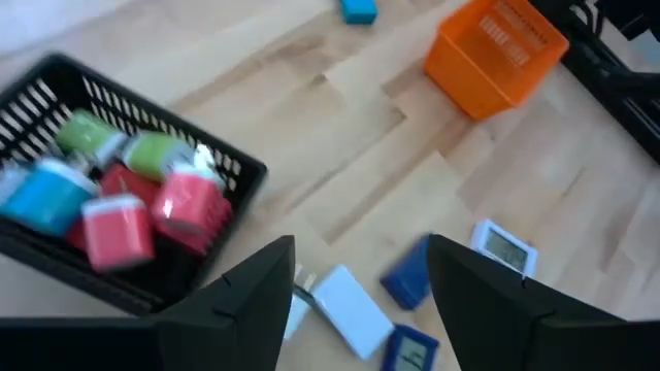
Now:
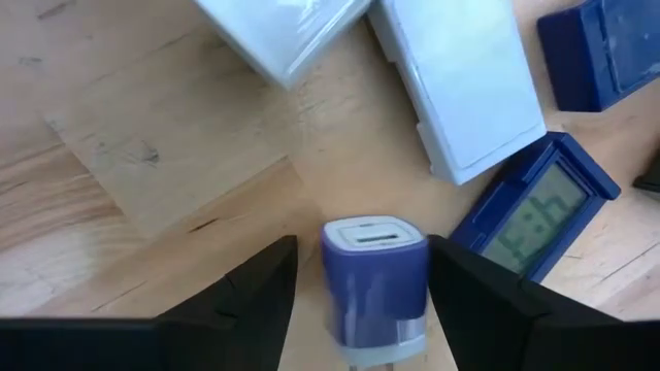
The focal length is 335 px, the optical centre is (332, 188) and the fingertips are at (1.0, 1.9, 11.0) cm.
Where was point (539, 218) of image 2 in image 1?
[412, 367]
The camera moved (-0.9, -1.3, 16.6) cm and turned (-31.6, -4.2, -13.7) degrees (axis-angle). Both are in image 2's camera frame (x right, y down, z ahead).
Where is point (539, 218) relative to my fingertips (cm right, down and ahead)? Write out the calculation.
In image 1: (412, 367)
Lens distortion: small
Corrected for the turn = (412, 367) rotated by (31.6, 4.2, 13.7) degrees = (408, 185)
Parallax in x = 408 − 539 = -131 px
Pixels from centre = 408 − 332 = 76 px
Depth = (focal length × move right − pixels from centre × move ahead) ÷ parallax = (335 × (-0.9) − 76 × 16.6) ÷ (-131) = (-301.5 − 1261.6) ÷ (-131) = -1563.1 ÷ (-131) = 11.9 cm
Right of the camera = (x − centre x) × depth ÷ focal length = (539 − 332) × 11.9 ÷ 335 = 7.4 cm
Down from the camera = (y − centre y) × depth ÷ focal length = (218 − 188) × 11.9 ÷ 335 = 1.1 cm
From the fingertips = (right, down, depth) − fingertips = (7.4, 1.1, 11.9) − (1.0, 1.9, 11.0) = (6.4, -0.8, 0.9) cm
If I closed now, would that point be between the fingertips? no
